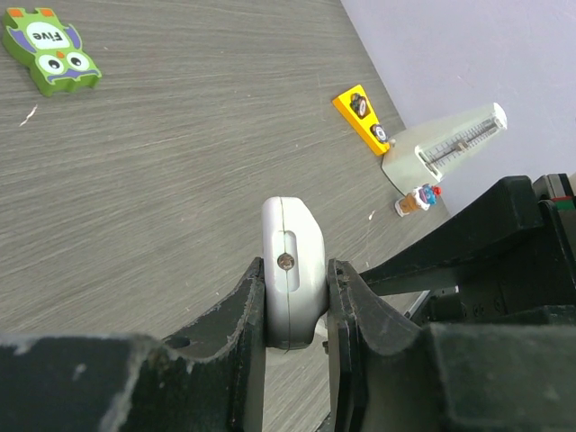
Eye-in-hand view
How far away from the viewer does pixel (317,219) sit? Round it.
52 cm.

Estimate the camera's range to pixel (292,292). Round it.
11 cm.

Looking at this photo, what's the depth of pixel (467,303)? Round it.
20 cm.

